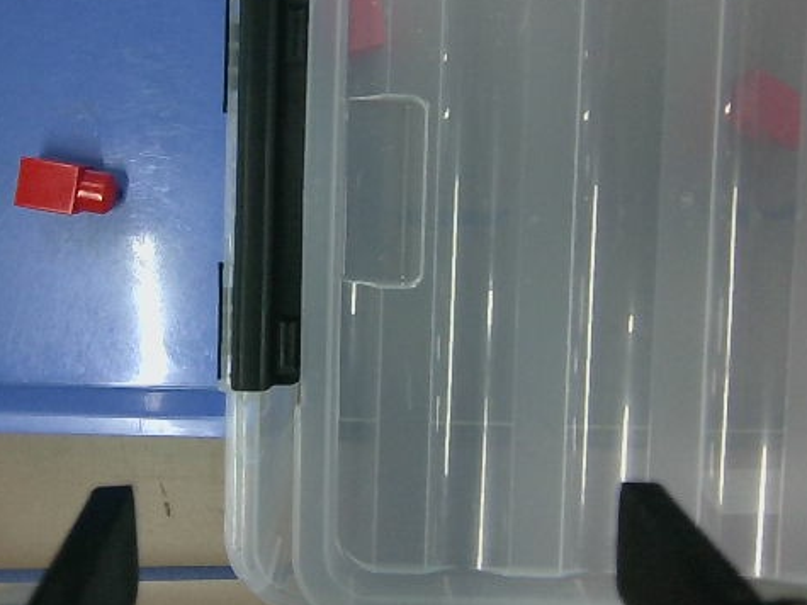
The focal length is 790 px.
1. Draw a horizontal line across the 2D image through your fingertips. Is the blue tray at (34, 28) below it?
No.
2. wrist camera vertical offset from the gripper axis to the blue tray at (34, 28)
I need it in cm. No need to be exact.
up by 14
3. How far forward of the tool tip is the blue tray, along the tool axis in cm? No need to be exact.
37
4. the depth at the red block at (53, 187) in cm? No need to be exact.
49
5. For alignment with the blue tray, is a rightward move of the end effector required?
No.
